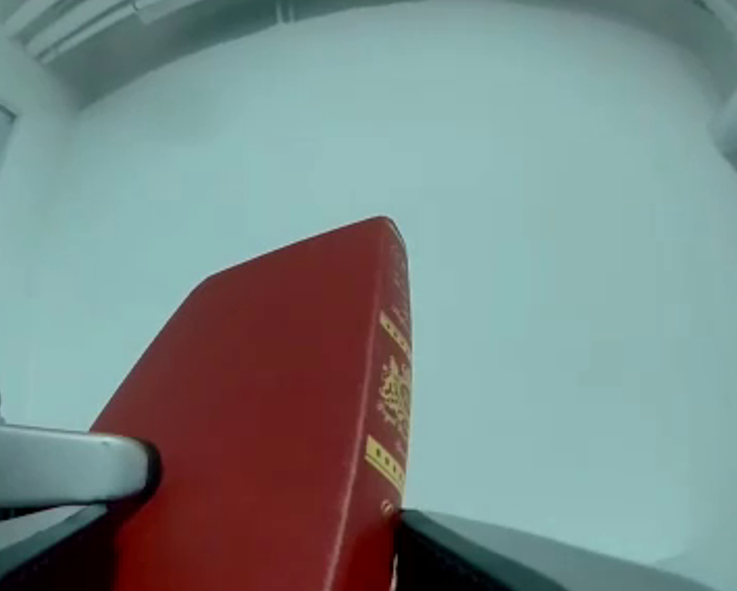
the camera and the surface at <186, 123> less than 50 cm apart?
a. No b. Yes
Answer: a
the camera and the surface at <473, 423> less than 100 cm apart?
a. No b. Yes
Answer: b
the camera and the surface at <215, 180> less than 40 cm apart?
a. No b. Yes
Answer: a
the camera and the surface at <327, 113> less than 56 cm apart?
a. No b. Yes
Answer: a
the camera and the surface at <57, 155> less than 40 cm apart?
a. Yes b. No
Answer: b
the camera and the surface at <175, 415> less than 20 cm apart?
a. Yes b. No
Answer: a
